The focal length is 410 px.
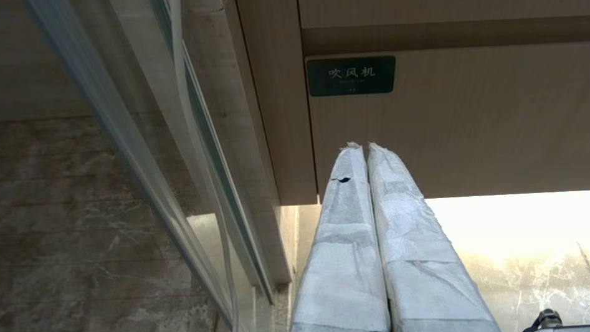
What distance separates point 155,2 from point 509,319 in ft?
2.499

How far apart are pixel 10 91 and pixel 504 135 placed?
1.196 m

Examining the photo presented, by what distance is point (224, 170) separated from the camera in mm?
436

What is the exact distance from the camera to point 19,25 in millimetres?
965

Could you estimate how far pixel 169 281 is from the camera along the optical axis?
0.780 m

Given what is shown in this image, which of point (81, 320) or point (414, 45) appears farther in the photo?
point (81, 320)

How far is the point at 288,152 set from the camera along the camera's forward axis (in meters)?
0.560

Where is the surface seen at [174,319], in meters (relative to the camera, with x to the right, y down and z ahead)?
(-0.217, 0.277, 0.723)

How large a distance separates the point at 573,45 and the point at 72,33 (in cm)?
48.4

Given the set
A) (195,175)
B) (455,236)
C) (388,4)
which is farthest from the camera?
(455,236)

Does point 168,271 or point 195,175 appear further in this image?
point 168,271

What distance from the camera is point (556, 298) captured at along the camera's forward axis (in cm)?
71.1

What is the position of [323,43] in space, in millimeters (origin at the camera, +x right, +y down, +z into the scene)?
(30, -134, 437)

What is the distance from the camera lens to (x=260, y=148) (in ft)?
1.569

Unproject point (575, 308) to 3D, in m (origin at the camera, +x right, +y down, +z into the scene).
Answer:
(0.526, 0.269, 0.693)

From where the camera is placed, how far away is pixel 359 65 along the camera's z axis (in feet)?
1.485

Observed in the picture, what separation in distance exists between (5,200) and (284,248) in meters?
0.735

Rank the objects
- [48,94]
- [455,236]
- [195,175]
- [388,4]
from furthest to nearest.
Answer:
[48,94] > [455,236] > [388,4] > [195,175]

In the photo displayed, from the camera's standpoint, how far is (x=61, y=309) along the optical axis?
0.757 m

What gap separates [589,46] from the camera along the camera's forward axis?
16.75 inches

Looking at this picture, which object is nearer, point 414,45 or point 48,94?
point 414,45

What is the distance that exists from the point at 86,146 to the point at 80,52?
39.47 inches

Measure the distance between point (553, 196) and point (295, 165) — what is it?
0.659 metres
